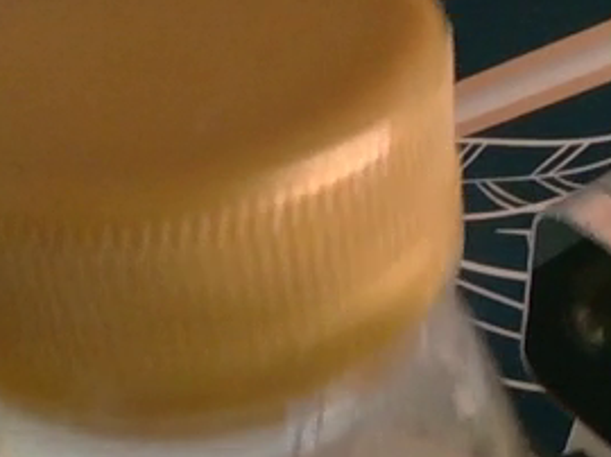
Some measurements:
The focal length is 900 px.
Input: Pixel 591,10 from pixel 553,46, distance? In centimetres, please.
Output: approximately 3.8 centimetres
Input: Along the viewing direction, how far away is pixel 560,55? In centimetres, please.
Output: approximately 67.9 centimetres
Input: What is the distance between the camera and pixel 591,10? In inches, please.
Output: approximately 26.3 inches
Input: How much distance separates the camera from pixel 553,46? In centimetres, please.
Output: approximately 68.0 centimetres
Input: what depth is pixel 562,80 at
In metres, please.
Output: approximately 0.681 metres
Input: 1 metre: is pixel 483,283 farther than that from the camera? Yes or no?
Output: no
